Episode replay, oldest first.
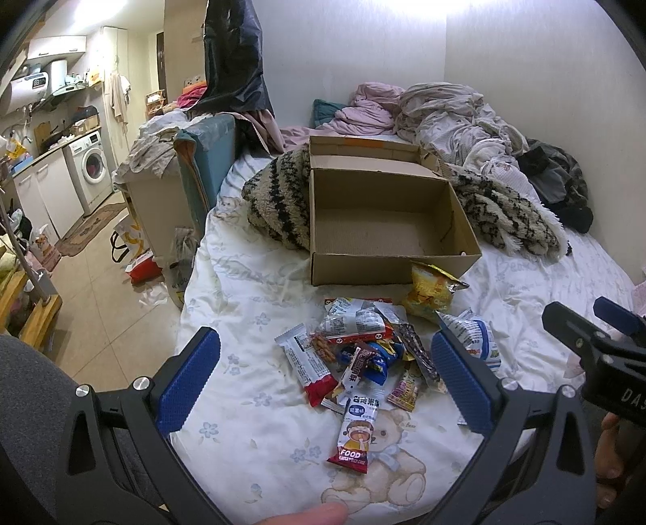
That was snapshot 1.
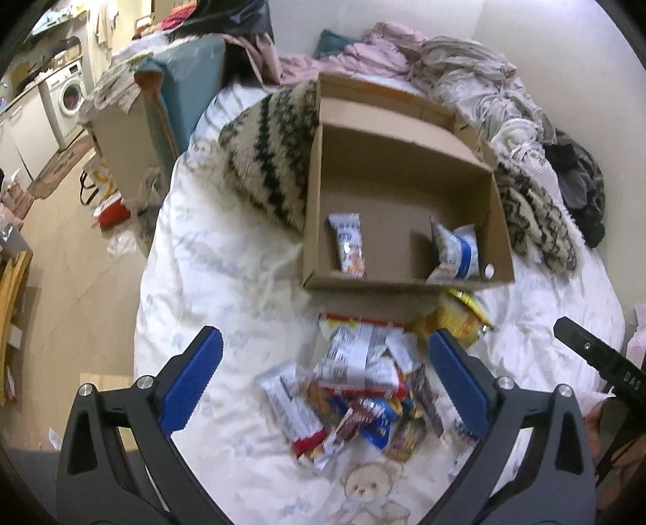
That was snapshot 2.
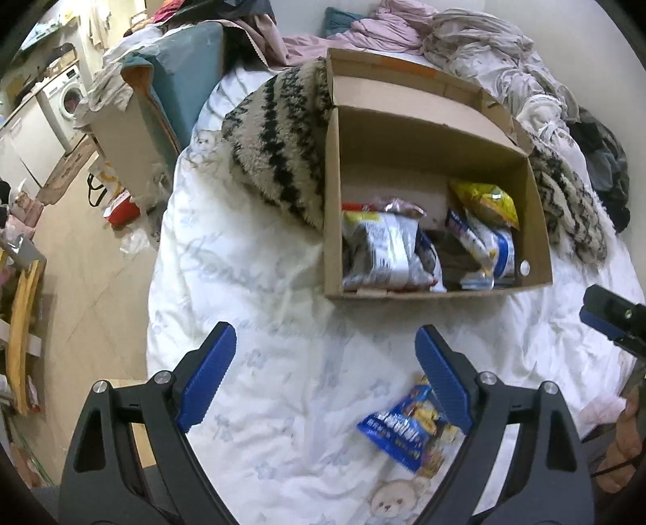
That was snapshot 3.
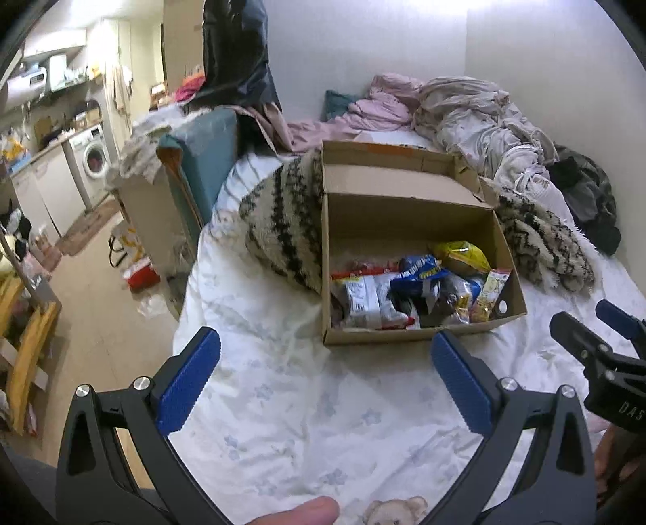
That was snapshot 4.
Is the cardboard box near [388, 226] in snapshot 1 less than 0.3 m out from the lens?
no
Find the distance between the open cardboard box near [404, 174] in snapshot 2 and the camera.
0.351 m
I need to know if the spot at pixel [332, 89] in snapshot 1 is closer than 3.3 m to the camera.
yes
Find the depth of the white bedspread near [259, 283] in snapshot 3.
0.273 m
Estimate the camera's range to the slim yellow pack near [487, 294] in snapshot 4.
0.289 m
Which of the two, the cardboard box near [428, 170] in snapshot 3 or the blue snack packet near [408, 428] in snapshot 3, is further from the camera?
the cardboard box
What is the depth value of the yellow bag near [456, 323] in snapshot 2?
0.241 m
